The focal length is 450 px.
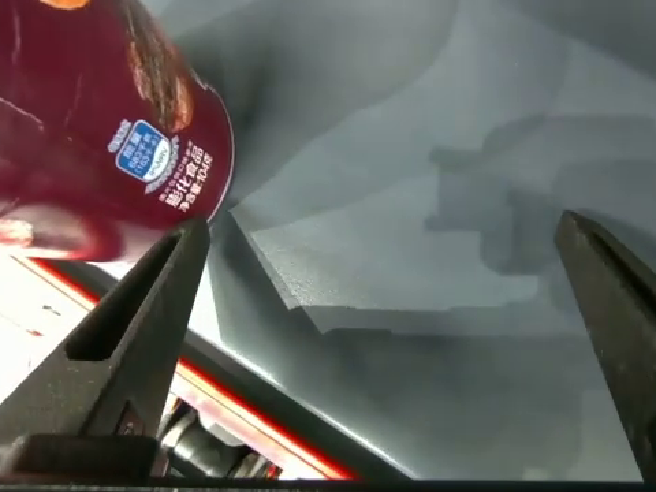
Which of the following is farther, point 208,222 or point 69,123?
point 208,222

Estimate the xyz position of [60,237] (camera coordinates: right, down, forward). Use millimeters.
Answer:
(-61, -2, 104)

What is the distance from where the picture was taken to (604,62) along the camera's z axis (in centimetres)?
13.4

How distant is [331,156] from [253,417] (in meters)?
0.086

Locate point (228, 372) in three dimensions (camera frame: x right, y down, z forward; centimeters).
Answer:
(-3.2, 4.0, 14.4)

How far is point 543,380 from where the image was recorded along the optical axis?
0.421 ft

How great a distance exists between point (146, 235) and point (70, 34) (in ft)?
0.180

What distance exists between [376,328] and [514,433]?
50mm

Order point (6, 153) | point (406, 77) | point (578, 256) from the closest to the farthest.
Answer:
1. point (6, 153)
2. point (578, 256)
3. point (406, 77)

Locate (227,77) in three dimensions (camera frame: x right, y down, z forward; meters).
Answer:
(-0.034, -0.056, 0.151)

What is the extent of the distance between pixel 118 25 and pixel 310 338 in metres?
0.095

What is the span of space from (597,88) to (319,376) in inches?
4.83

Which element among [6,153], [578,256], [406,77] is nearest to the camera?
[6,153]

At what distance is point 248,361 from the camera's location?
143mm

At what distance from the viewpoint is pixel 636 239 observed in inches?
5.03

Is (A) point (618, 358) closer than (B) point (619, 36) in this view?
Yes

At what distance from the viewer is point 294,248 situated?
143 millimetres

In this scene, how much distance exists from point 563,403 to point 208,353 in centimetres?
10.8

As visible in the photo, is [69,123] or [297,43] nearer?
[69,123]

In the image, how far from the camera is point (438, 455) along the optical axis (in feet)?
0.433

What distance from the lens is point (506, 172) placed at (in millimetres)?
134

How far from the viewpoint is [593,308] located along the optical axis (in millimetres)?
103

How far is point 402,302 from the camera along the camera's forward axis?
0.448 ft
